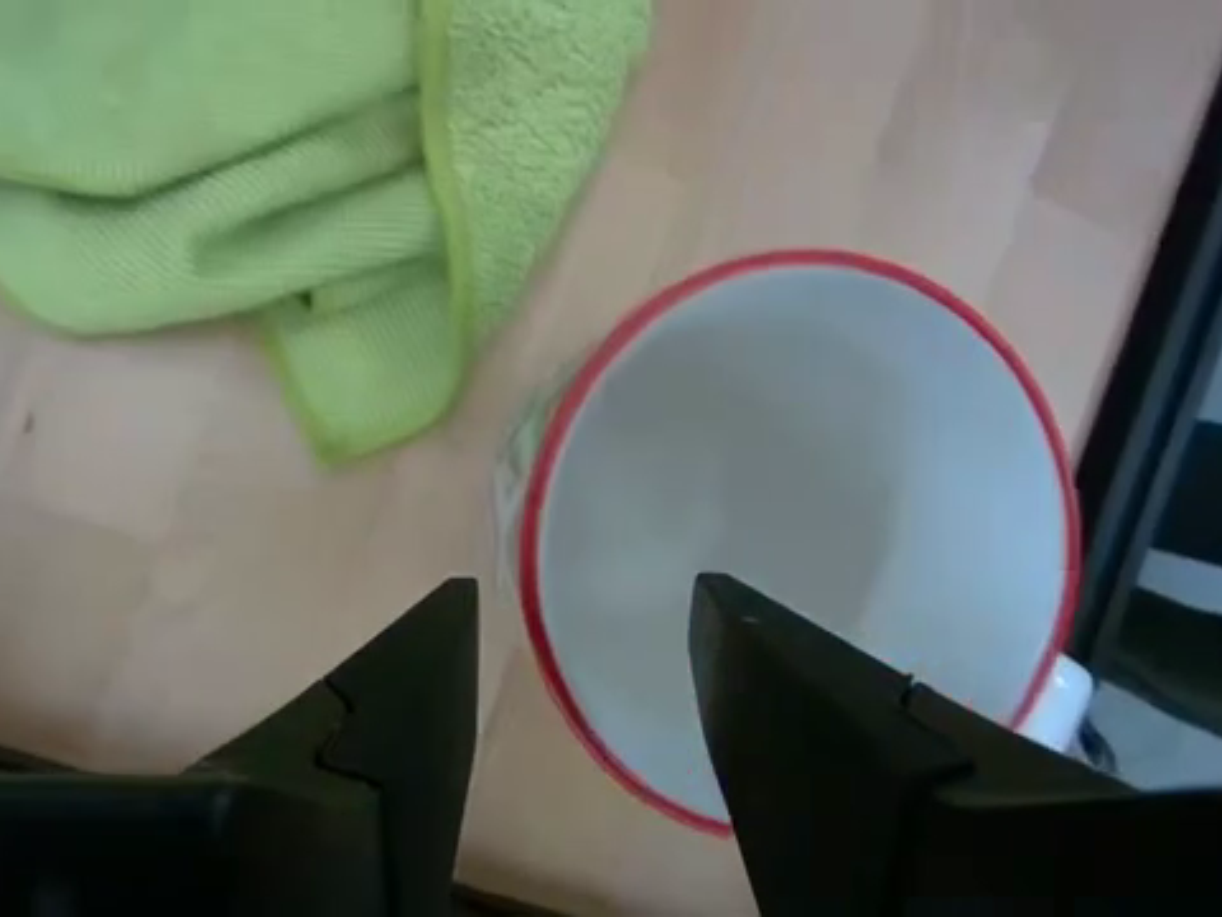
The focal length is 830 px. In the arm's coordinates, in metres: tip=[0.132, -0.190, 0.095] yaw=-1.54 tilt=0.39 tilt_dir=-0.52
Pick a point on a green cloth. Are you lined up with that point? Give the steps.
Green cloth: pixel (288, 161)
Going straight down, the gripper lands at: (564, 608)
Error right in the picture: about -0.038 m
Error up in the picture: about 0.084 m
Picture right, in the arm's axes = (cos(yaw), sin(yaw)) = (cos(-1.54), sin(-1.54)) = (0.031, -1.000)
Picture up, in the arm's axes = (-sin(yaw), cos(yaw)) = (1.000, 0.031)
Move = error right * picture right + error up * picture up = -0.038 * (0.031, -1.000) + 0.084 * (1.000, 0.031) = (0.083, 0.041) m
Goal = tip + move = (0.132, -0.190) + (0.083, 0.041) = (0.215, -0.149) m
Distance to move = sqrt(0.083^2 + 0.041^2) = 0.093 m
Lined up (within 0.02 m)? 0.093 >= 0.02, so no
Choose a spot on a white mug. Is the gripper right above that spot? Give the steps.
White mug: pixel (831, 485)
Going straight down, the gripper lands at: (564, 608)
Error right in the picture: about 0.050 m
Error up in the picture: about 0.014 m
Picture right, in the arm's axes = (cos(yaw), sin(yaw)) = (cos(-1.54), sin(-1.54)) = (0.031, -1.000)
Picture up, in the arm's axes = (-sin(yaw), cos(yaw)) = (1.000, 0.031)
Move = error right * picture right + error up * picture up = 0.050 * (0.031, -1.000) + 0.014 * (1.000, 0.031) = (0.016, -0.050) m
Goal = tip + move = (0.132, -0.190) + (0.016, -0.050) = (0.148, -0.240) m
Distance to move = sqrt(0.016^2 + (-0.050)^2) = 0.052 m
Lined up (within 0.02 m)? 0.052 >= 0.02, so no
